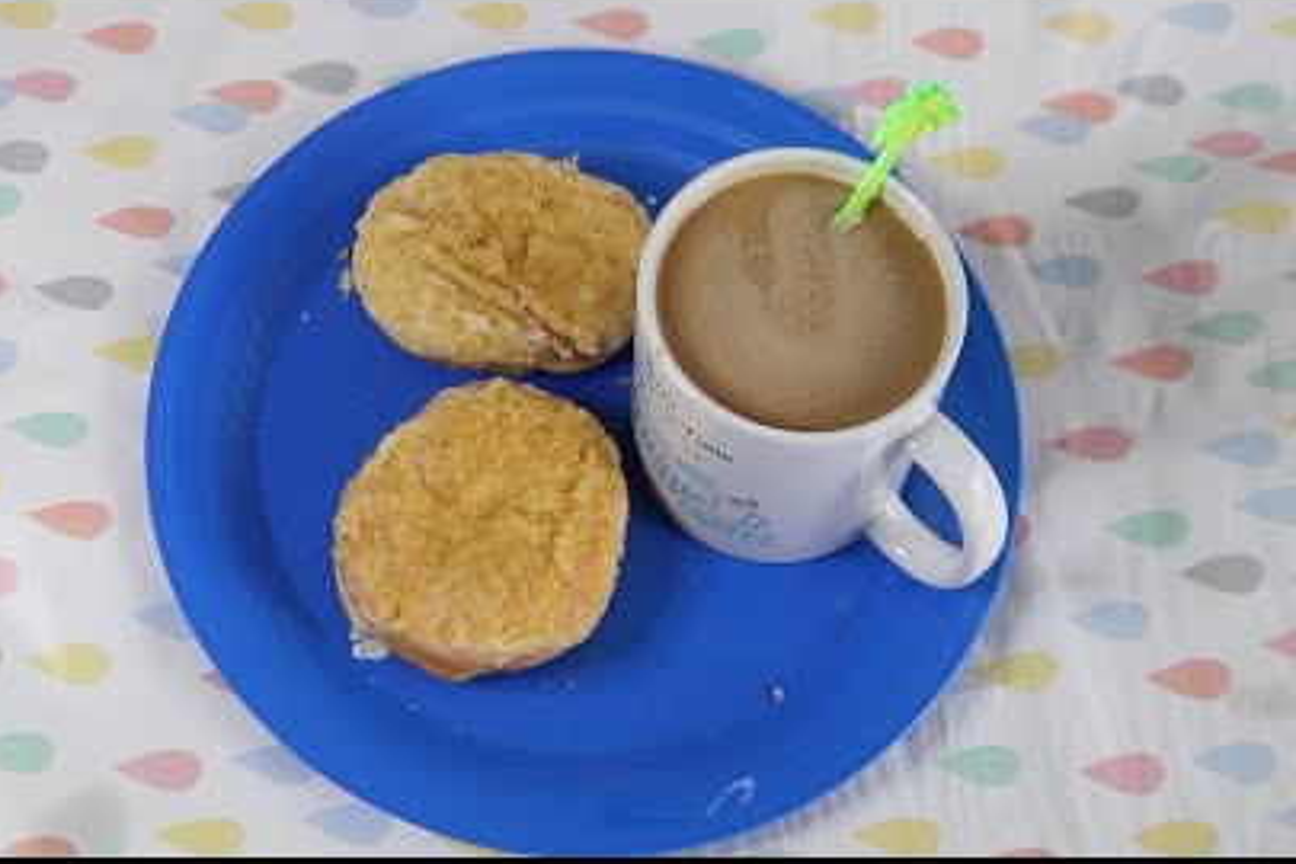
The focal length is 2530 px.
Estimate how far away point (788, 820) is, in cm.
70.1
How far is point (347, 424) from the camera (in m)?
0.73
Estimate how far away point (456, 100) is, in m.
0.77
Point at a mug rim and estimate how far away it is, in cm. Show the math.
Pixel: (836, 174)
Edges: (651, 228), (964, 337)
Size in pixels = √((964 − 651)² + (337 − 228)²) = 331 px
Physical size ≈ 8.8 cm
Distance from the camera = focal length × physical size ÷ size in pixels = 2530 × 8.8 ÷ 331 = 67.3 cm
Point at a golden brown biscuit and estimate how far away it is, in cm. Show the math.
Pixel: (484, 532)
Edges: (379, 638), (596, 420)
Size in pixels = √((596 − 379)² + (638 − 420)²) = 308 px
Physical size ≈ 8.4 cm
Distance from the camera = focal length × physical size ÷ size in pixels = 2530 × 8.4 ÷ 308 = 69.0 cm
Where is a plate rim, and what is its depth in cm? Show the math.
Pixel: (222, 638)
Edges: (171, 305), (964, 664)
Size in pixels = √((964 − 171)² + (664 − 305)²) = 870 px
Physical size ≈ 24.8 cm
Distance from the camera = focal length × physical size ÷ size in pixels = 2530 × 24.8 ÷ 870 = 72.1 cm
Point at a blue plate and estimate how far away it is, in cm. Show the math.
Pixel: (680, 616)
Edges: (232, 212), (814, 795)
Size in pixels = √((814 − 232)² + (795 − 212)²) = 824 px
Physical size ≈ 23.0 cm
Distance from the camera = focal length × physical size ÷ size in pixels = 2530 × 23.0 ÷ 824 = 70.6 cm
